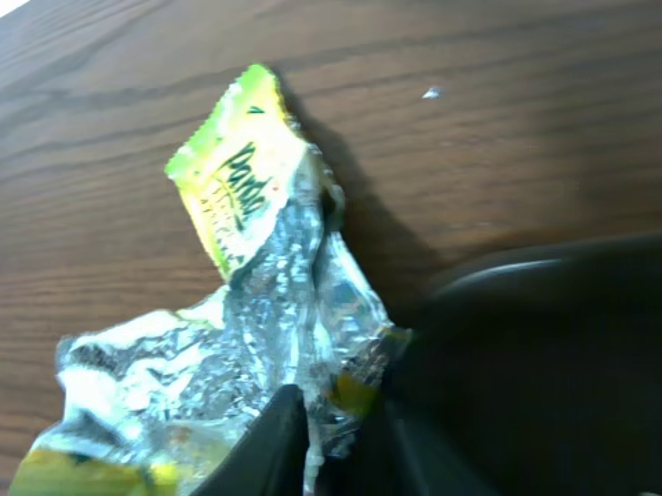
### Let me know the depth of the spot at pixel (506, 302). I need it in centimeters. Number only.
10.3

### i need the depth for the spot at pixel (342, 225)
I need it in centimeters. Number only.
13.3

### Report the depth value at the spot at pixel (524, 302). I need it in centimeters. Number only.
10.1

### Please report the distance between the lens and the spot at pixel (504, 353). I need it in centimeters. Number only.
10.2

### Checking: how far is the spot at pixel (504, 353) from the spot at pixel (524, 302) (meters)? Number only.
0.013

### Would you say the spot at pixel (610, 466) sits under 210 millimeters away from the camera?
yep

